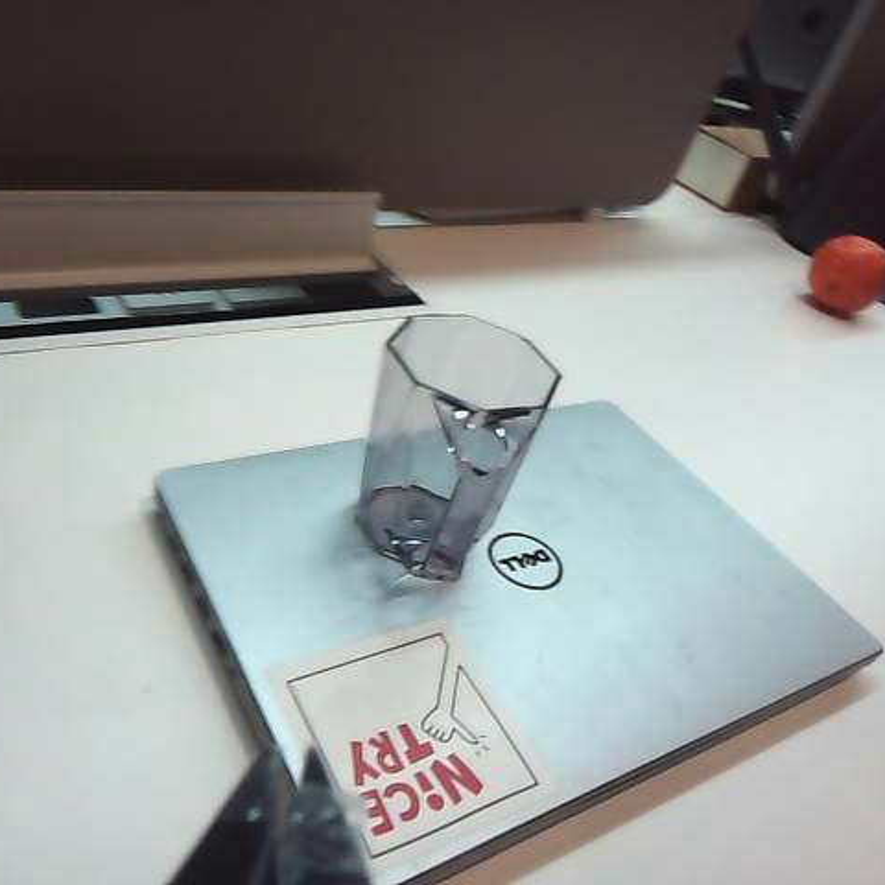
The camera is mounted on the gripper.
Suppose the cup is moved to where the laptop now sits. Which way does it go in the image, left or right? Answer: right
In the camera image, which way does the gripper travel when it goes straight from the laptop over to the cup: left or right? Answer: left
